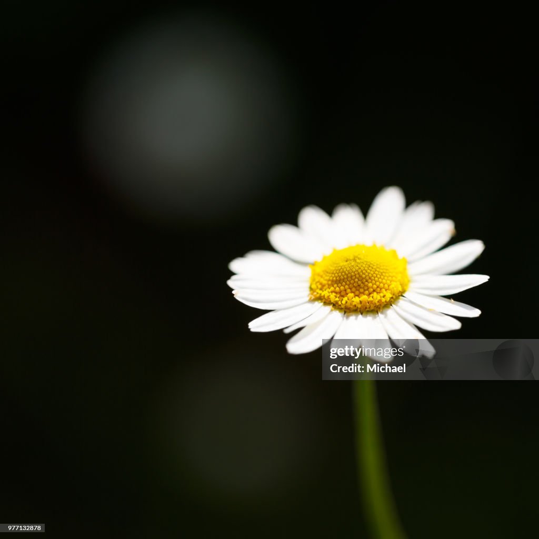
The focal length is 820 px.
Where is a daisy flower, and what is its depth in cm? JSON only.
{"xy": [359, 275], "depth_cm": 7.9}
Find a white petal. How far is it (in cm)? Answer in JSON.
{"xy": [446, 283], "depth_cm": 7.7}
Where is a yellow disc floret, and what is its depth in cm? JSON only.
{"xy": [359, 278], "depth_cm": 7.8}
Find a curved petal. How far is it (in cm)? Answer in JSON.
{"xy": [267, 265], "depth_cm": 8.6}
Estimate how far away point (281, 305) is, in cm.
7.9
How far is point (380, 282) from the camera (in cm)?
7.8
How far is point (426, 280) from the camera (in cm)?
7.9
